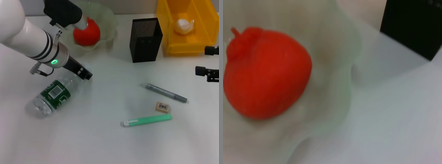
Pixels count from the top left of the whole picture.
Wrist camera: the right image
foreground pick, the point at column 253, row 18 vs the orange seen at column 265, row 72: the orange seen at column 265, row 72
the plate seen at column 339, row 100 camera depth: 0.256 m
the point at column 366, row 105 depth: 0.253 m
camera range to the point at column 324, row 18: 0.265 m
est. distance the point at column 253, row 18 to the orange seen at column 265, row 72: 0.117 m
the point at column 269, row 71 z distance from camera: 0.200 m
depth to the point at column 236, row 97: 0.206 m
d(the plate seen at column 339, row 100, the point at column 441, row 44): 0.125 m
